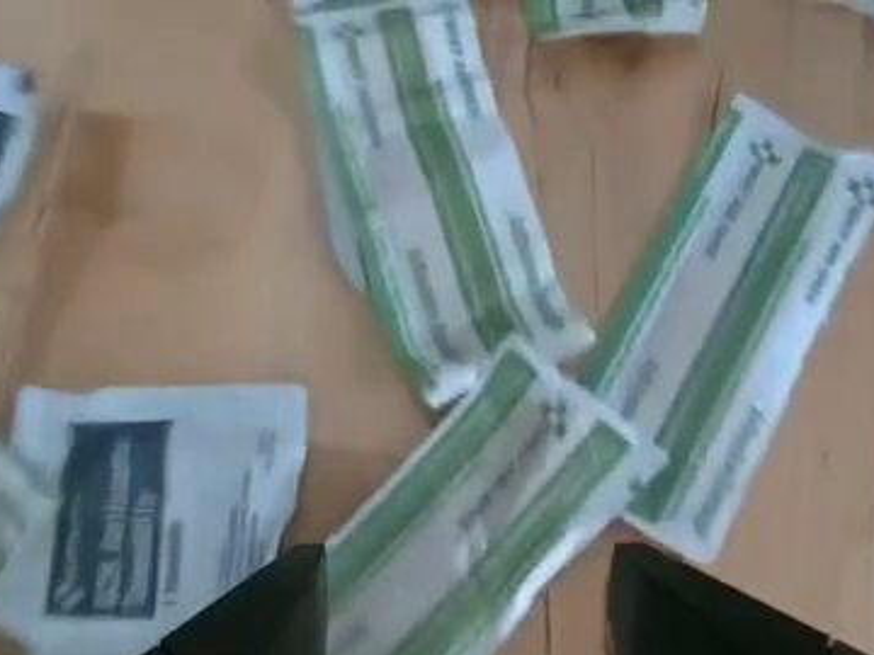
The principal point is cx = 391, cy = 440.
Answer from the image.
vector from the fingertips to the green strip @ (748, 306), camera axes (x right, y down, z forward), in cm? (5.4, -4.3, 3.8)
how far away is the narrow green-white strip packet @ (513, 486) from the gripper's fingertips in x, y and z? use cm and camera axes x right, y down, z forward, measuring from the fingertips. (0.9, -0.9, 3.3)
